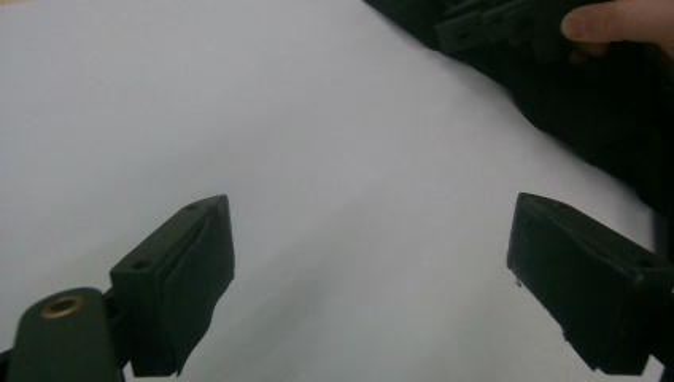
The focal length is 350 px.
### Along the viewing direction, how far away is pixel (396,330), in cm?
15.2 centimetres

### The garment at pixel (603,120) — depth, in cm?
23.9 centimetres

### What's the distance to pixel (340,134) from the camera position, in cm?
21.3 centimetres

